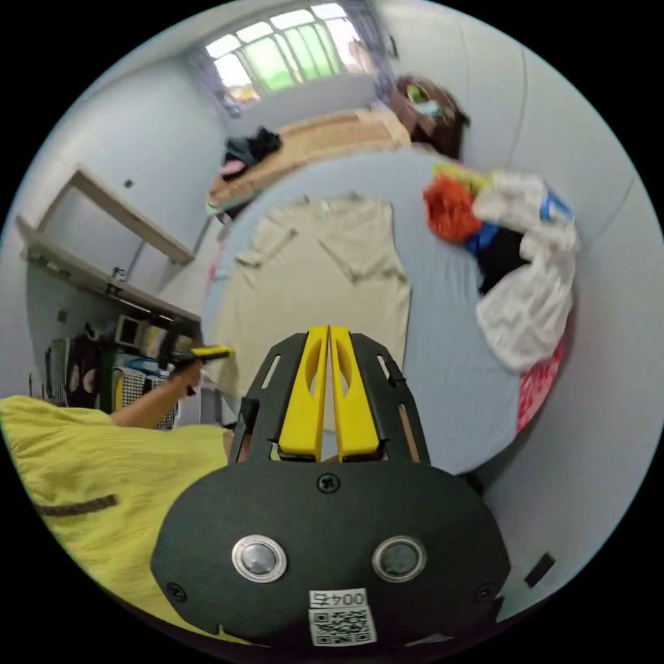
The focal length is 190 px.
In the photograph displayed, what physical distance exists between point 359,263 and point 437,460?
68.0 cm

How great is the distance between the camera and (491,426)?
0.420 m

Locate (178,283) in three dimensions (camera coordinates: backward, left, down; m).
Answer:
(-2.257, 2.327, -0.796)

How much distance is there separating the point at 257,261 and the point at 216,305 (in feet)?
0.896

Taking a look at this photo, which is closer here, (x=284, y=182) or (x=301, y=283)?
(x=301, y=283)

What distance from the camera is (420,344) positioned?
0.537m

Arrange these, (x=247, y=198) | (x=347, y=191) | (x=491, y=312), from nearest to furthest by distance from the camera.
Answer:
(x=491, y=312)
(x=347, y=191)
(x=247, y=198)

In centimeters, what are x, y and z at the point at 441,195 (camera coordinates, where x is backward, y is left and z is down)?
(-53.1, -40.0, -52.5)

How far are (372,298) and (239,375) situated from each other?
540 millimetres

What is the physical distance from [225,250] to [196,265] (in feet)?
6.825

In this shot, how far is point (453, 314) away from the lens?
0.533 meters

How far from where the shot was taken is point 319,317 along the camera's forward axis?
632 millimetres

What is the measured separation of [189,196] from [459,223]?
353.6cm

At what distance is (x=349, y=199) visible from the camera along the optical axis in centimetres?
75.5

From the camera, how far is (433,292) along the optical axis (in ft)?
1.855

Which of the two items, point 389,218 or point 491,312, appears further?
point 389,218

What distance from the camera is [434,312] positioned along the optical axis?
550mm

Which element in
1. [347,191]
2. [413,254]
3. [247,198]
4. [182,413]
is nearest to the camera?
[413,254]

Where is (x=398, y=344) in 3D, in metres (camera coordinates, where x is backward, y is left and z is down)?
(-0.551, -0.193, 0.020)

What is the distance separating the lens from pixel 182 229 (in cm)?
206.4

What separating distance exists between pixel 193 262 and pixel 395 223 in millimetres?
2920

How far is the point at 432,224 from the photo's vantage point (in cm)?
60.6
